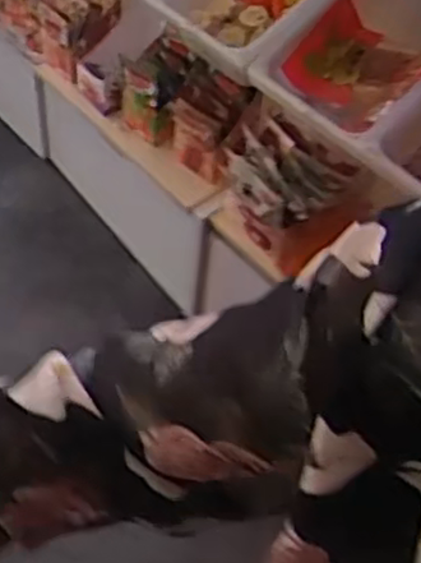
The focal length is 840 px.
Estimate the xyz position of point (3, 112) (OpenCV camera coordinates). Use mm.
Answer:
(-442, -359, 1735)

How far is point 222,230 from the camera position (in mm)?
1294

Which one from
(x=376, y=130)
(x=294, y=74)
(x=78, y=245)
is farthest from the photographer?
(x=78, y=245)

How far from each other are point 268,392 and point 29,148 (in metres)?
1.516

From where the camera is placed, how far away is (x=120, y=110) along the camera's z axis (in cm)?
133.6

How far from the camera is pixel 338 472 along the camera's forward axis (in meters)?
0.305

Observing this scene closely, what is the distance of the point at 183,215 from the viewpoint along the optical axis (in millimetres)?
1314

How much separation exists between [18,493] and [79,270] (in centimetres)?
126.4

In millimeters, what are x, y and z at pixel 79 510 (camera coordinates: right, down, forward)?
(-61, 104, 395)

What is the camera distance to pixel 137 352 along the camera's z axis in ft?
1.202

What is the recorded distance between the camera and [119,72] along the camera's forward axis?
1.308 m

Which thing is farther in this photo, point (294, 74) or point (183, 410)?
point (294, 74)

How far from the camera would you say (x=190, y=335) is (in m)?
0.355

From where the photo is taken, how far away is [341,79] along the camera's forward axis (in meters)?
1.184

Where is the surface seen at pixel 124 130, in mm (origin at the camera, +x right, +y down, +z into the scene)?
(-140, -246, 1350)

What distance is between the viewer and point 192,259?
53.80 inches

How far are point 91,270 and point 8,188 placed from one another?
0.243 m

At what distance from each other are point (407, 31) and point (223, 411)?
98.8cm

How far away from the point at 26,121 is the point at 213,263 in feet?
1.918

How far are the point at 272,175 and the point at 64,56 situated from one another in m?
0.452

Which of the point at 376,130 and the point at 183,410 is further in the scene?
the point at 376,130

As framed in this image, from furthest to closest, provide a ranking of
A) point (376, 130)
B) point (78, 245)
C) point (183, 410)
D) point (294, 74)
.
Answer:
point (78, 245)
point (294, 74)
point (376, 130)
point (183, 410)
